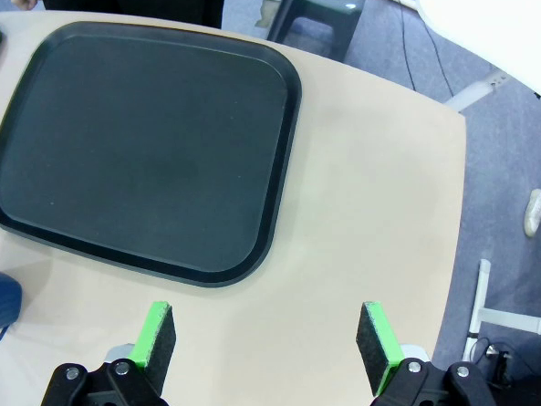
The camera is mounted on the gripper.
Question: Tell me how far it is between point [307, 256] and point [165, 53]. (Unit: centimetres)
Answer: 28.1 cm

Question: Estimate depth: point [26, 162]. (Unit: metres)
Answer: 0.305 m

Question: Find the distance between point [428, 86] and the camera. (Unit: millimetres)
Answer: 1408 mm

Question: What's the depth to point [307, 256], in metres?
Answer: 0.337 m

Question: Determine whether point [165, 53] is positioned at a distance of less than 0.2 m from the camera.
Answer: no

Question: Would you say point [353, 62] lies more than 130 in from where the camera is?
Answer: no

